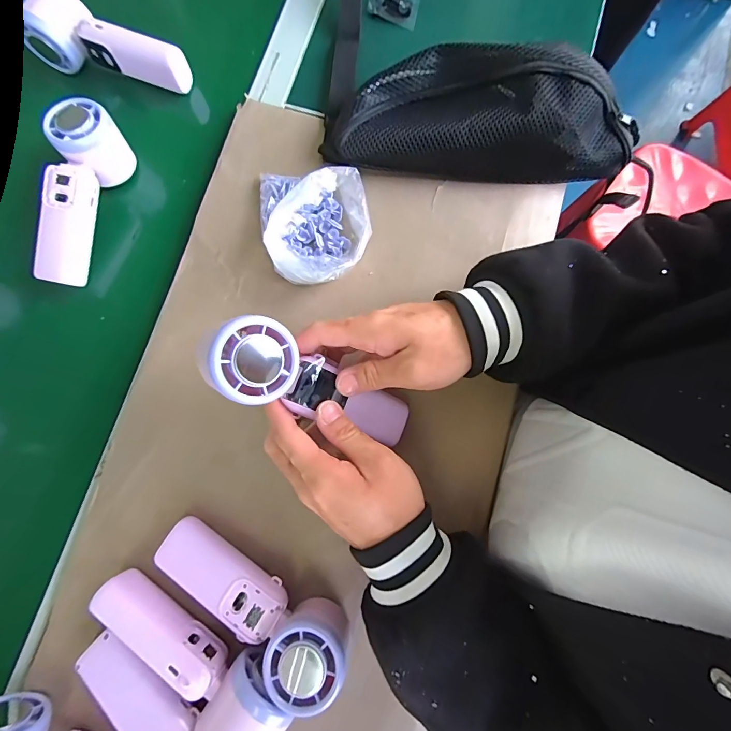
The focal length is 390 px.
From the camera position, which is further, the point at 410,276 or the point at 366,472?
the point at 410,276

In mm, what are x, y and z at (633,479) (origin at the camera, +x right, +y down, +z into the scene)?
(152, 64, 219)

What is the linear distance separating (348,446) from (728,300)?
0.230 meters

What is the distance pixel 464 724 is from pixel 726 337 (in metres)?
0.258

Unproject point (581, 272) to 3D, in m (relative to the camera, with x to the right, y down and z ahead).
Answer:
(0.149, -0.064, 0.269)

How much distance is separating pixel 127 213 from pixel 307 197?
8.57 inches

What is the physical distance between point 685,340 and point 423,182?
0.265m

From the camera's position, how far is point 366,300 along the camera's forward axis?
366mm

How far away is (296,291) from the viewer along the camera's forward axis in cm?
36.4

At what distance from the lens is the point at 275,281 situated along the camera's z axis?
1.202 ft

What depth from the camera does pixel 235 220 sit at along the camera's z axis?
37.4 centimetres

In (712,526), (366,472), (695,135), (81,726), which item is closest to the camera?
(712,526)

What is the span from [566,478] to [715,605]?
0.116 m

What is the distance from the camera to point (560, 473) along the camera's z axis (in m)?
0.268

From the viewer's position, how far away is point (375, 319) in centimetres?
25.8

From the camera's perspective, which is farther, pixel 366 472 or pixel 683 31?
pixel 683 31

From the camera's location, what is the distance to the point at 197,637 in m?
0.291

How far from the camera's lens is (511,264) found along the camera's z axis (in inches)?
10.62

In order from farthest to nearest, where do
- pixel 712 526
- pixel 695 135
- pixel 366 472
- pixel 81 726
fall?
1. pixel 695 135
2. pixel 81 726
3. pixel 366 472
4. pixel 712 526

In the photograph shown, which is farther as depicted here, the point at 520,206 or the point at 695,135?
the point at 695,135

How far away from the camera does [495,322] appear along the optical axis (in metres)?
0.258

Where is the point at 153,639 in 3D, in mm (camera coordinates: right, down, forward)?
(-149, 193, 274)

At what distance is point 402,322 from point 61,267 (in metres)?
0.327
